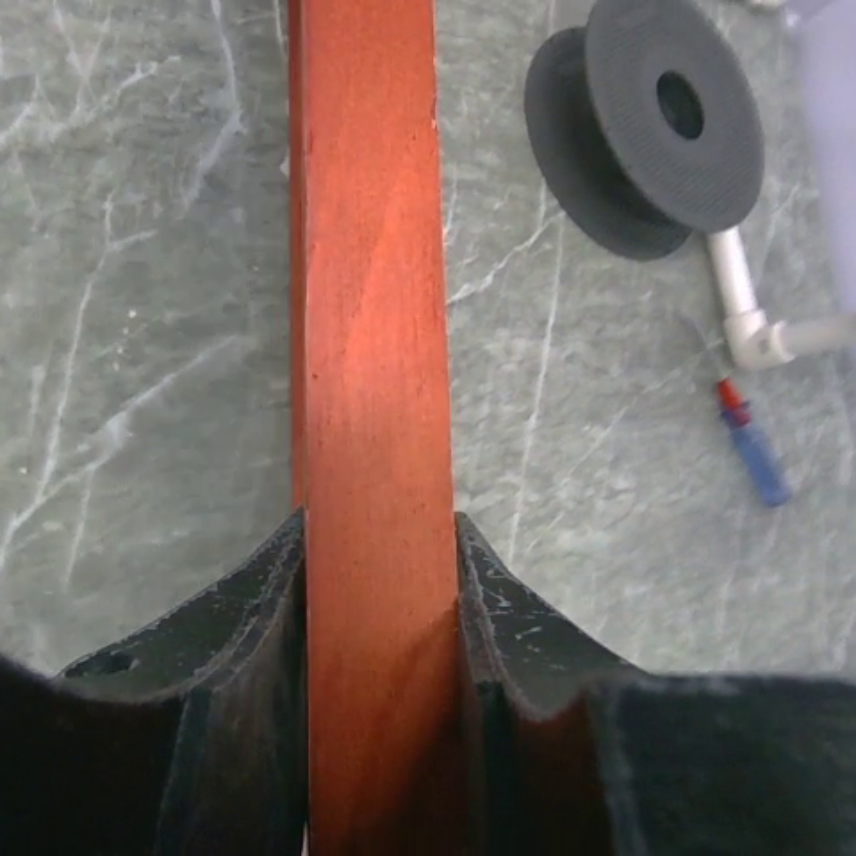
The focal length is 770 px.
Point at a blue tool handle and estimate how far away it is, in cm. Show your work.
Pixel: (751, 444)
Endpoints: (740, 424), (780, 504)
Span in the image = √((780 − 740)² + (504 − 424)²) = 89 px
Real span ≈ 7.9 cm
Depth = focal length × real span / span in the image = 770 × 7.9 / 89 = 68.3 cm
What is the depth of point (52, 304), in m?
0.375
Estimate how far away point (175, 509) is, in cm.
39.3
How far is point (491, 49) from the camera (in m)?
0.570
